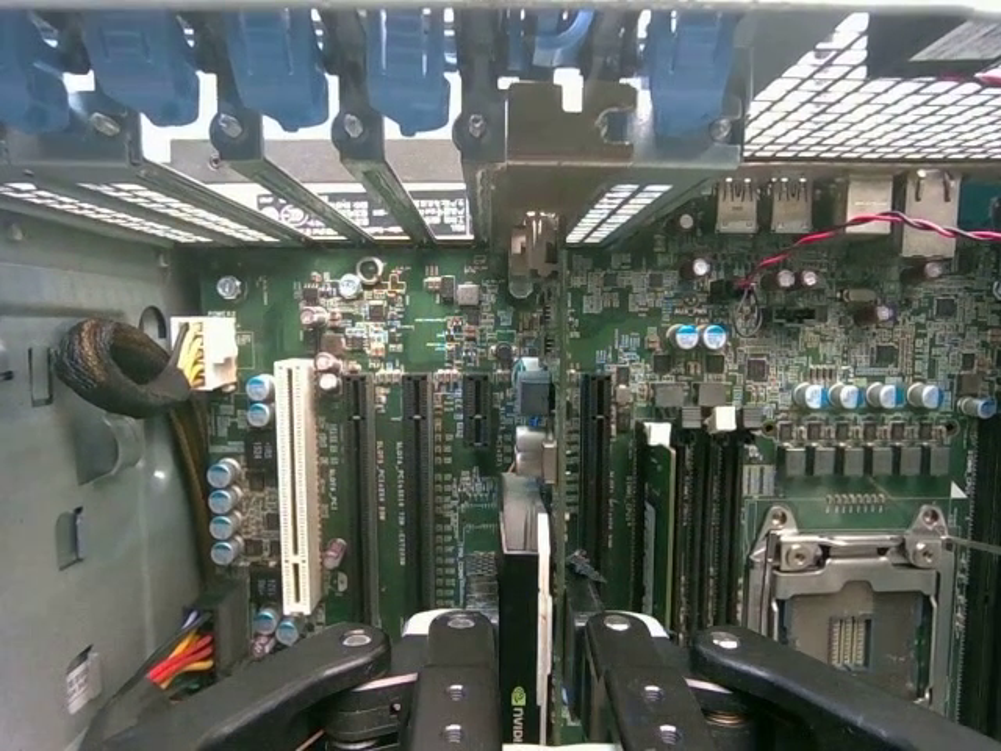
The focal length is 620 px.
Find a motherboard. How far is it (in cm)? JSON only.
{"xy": [739, 426], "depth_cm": 19.9}
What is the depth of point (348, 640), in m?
0.099
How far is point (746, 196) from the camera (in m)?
0.194
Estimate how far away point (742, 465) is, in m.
0.216
